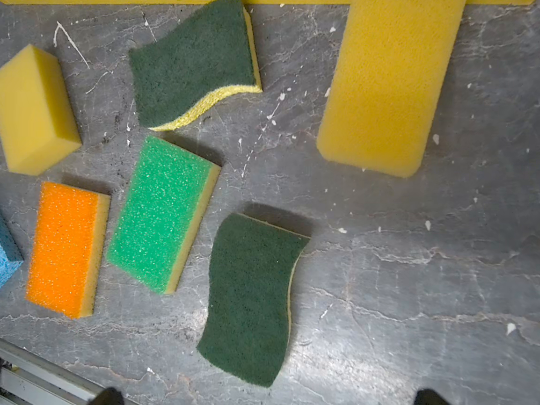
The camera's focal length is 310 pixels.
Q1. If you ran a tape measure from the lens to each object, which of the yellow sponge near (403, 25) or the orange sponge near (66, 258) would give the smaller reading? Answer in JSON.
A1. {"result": "the yellow sponge"}

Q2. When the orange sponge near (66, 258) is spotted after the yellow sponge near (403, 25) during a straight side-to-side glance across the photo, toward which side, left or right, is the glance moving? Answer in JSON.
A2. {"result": "left"}

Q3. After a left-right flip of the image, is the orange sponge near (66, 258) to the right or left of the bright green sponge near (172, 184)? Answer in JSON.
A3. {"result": "right"}

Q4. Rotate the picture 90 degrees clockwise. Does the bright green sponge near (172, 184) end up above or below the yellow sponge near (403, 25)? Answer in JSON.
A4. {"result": "above"}

